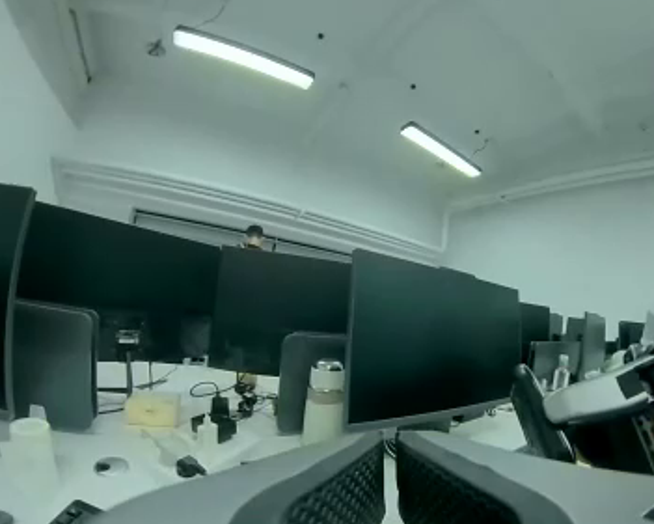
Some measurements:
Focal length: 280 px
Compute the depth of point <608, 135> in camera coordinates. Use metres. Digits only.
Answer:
2.24
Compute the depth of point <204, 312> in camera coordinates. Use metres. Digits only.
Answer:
0.88
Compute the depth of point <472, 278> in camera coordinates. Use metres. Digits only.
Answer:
0.61
